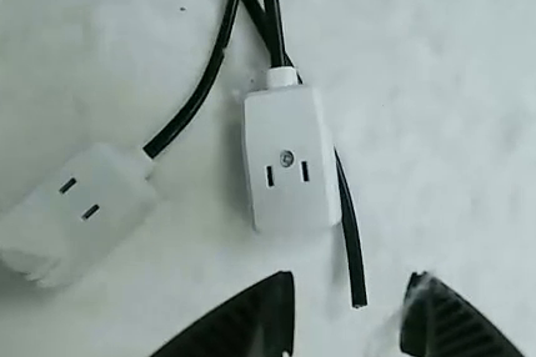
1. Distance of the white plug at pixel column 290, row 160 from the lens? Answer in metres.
0.189 m.
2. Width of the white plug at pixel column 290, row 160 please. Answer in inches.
1.1 in.
